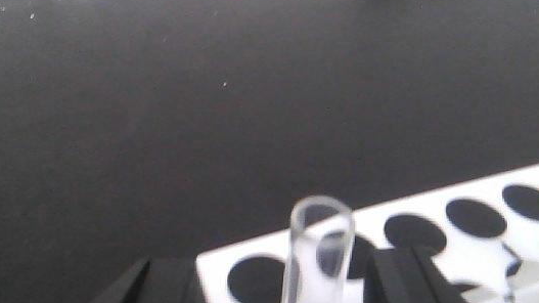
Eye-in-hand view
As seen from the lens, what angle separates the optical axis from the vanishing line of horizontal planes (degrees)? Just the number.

38

